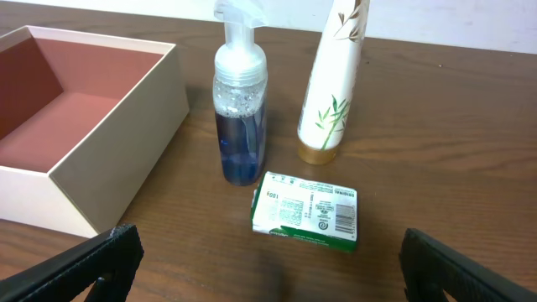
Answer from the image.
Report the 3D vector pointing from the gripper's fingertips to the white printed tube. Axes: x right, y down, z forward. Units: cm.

5.7, -9.6, 13.6

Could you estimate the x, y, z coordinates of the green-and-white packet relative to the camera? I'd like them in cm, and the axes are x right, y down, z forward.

3.3, 5.2, 23.3

